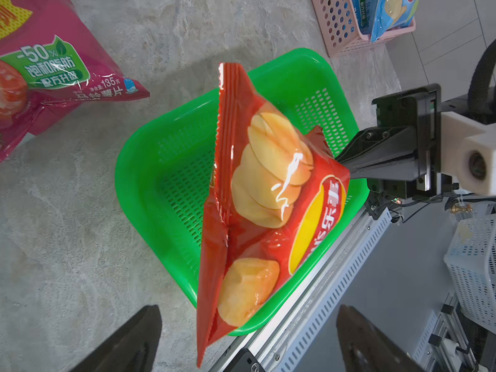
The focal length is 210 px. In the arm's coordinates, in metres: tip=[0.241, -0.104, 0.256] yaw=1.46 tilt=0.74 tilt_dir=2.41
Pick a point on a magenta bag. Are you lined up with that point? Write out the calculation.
Magenta bag: pixel (38, 66)
Where the gripper would land if lowered vertically: (181, 255)
Gap right in the image ≈ -0.132 m
Gap up in the image ≈ 0.165 m
Image right, in the arm's axes = (cos(yaw), sin(yaw)) = (cos(1.46), sin(1.46)) = (0.111, 0.994)
Image up, in the arm's axes = (-sin(yaw), cos(yaw)) = (-0.994, 0.111)
Move = gap right × image right + gap up × image up = -0.132 × (0.111, 0.994) + 0.165 × (-0.994, 0.111) = (-0.179, -0.113) m
Goal = tip + move = (0.241, -0.104) + (-0.179, -0.113) = (0.062, -0.217) m
Distance to move = √((-0.179)² + (-0.113)²) = 0.212 m
Lined up (within 0.02 m)? 0.212 ≥ 0.02, so no
